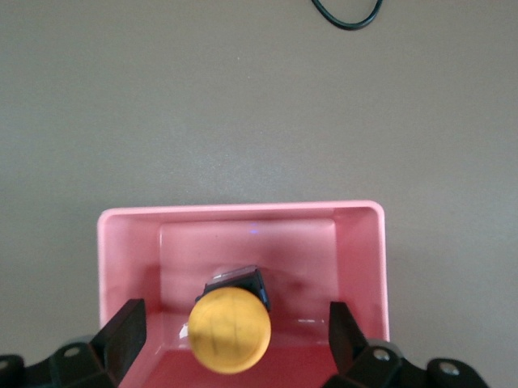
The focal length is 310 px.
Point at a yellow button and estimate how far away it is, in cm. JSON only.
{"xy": [230, 328], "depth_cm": 14.2}
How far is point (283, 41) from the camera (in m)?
0.233
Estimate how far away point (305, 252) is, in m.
0.224
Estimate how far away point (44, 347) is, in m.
0.221
